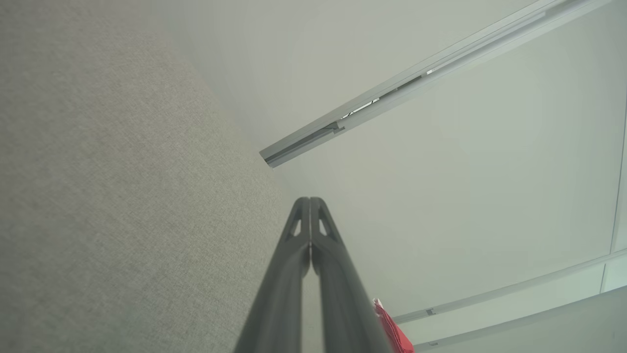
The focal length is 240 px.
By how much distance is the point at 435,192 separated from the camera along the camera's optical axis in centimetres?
80.5

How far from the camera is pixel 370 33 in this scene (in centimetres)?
56.7

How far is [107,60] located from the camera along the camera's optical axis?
0.687 ft

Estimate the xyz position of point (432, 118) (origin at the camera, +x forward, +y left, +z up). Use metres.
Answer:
(0.680, -0.342, 0.196)

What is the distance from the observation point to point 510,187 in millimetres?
781

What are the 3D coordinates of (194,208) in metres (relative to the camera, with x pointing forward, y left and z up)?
(0.225, 0.111, -0.020)

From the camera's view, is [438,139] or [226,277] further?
[438,139]

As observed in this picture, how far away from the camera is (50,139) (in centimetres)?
14.3

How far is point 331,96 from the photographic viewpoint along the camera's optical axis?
0.649 metres

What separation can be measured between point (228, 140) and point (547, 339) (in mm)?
1334

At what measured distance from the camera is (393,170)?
0.770m

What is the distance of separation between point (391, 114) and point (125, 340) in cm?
70.4

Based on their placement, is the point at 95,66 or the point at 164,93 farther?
the point at 164,93

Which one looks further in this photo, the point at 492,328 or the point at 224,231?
the point at 492,328

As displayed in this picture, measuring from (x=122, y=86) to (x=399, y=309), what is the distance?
1.301m

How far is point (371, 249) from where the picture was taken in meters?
0.950

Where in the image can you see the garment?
(391,333)

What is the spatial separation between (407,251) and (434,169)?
0.363 meters
